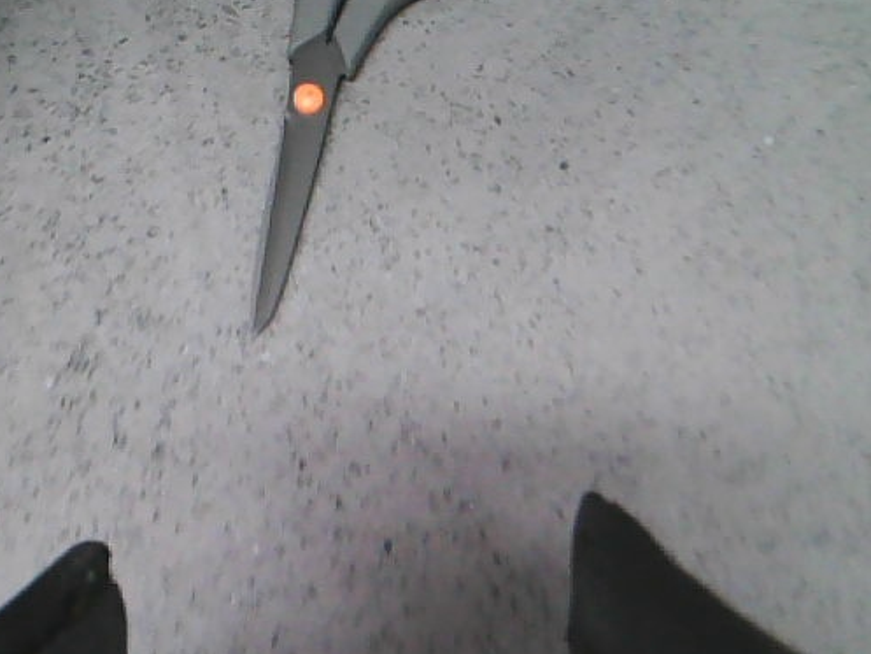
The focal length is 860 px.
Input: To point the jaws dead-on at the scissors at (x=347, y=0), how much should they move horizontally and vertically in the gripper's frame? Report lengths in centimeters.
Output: 0.1 left and 8.2 up
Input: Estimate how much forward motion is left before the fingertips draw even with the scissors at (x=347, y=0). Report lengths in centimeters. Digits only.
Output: 22.3
